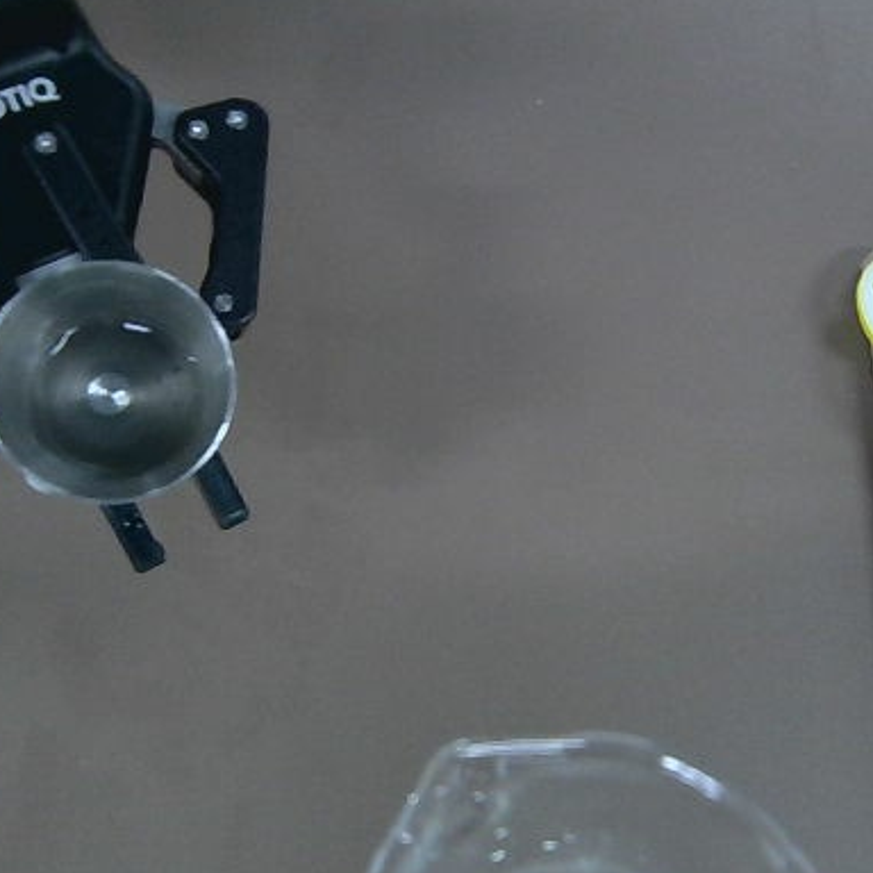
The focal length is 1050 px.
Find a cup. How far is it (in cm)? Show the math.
Pixel: (578, 851)
Edge pixels: (376, 852), (799, 852)
Apparent size = 799 − 376 = 423 px
Actual size ≈ 15.7 cm
Distance from the camera = focal length × actual size ÷ apparent size = 1050 × 15.7 ÷ 423 = 39.0 cm
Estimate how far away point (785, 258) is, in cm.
46.8
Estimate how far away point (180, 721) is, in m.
0.39
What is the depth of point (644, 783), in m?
0.39
